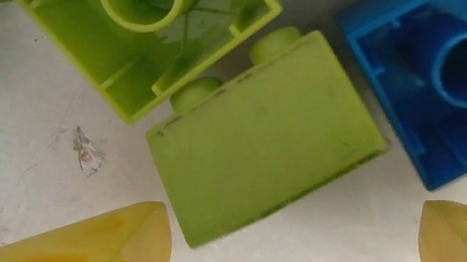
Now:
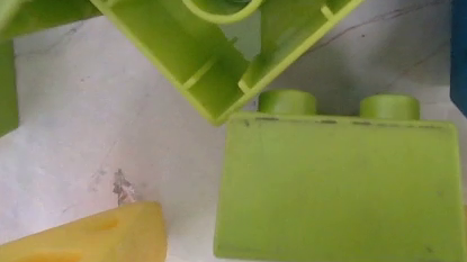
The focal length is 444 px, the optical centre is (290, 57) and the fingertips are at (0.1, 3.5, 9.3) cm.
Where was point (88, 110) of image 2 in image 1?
[42, 71]
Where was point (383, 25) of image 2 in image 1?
out of view
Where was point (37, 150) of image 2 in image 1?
out of view
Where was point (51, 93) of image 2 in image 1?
[4, 56]
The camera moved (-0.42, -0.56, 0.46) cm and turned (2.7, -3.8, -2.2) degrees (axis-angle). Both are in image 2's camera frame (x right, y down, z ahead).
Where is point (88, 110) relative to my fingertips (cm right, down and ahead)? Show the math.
Same point in image 1: (42, 71)
Lens distortion: small
Corrected for the turn = (42, 71) rotated by (-2.7, 3.8, 2.2) degrees = (78, 82)
Shift in y = 82 - 110 = -28 px
Pixels from centre = 82 - 57 = 25 px
Depth = (focal length * move down - pixels from centre * move ahead) / shift = (444 * (-0.56) - 25 * 0.46) / (-28) = (-248.64 - 11.5) / (-28) = -260.14 / (-28) = 9.3 cm
Right of the camera = (x - centre x) * depth / focal length = (88 - 290) * 9.3 / 444 = -4.2 cm
Down from the camera = (y - centre y) * depth / focal length = (110 - 57) * 9.3 / 444 = 1.1 cm
Offset = (right, down, depth) - fingertips = (-4.2, 1.1, 9.3) - (0.1, 3.5, 9.3) = (-4.3, -2.4, 0.0) cm
Would the fingertips close on that exact spot? no
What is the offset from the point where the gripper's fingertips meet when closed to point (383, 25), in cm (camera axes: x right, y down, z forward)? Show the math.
Same point in image 1: out of view, so can't triangulate
Depth by eye ≈ 8.3 cm
Right of the camera = (x - centre x) * depth / focal length = (383 - 290) * 8.3 / 444 = 1.7 cm
Down from the camera = (y - centre y) * depth / focal length = (25 - 57) * 8.3 / 444 = -0.6 cm
Offset = (right, down, depth) - fingertips = (1.7, -0.6, 8.3) - (0.1, 3.5, 9.3) = (1.6, -4.1, -1.0) cm
Would the fingertips close on that exact spot? no
